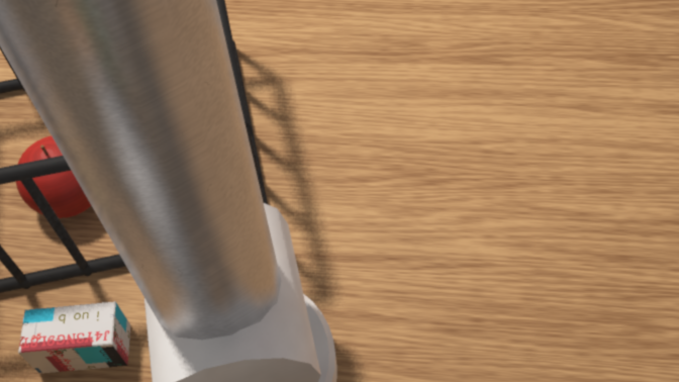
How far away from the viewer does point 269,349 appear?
1.378ft

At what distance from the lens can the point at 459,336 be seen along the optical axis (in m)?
0.58

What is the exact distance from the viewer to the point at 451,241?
61.9 centimetres

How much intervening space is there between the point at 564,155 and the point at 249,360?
0.36 metres

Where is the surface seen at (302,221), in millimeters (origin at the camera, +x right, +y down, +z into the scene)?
(-29, 25, 634)

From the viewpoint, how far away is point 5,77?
0.73 m

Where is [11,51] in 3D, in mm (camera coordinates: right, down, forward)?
(-102, -44, 247)

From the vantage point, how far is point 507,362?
0.56m

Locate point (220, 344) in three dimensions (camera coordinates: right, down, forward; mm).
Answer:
(-62, 80, 416)

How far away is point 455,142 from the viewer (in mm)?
670

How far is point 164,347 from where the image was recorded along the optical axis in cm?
43.0

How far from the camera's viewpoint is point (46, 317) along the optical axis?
0.55 meters

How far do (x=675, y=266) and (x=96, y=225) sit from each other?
45.1cm

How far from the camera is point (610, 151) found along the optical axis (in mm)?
659
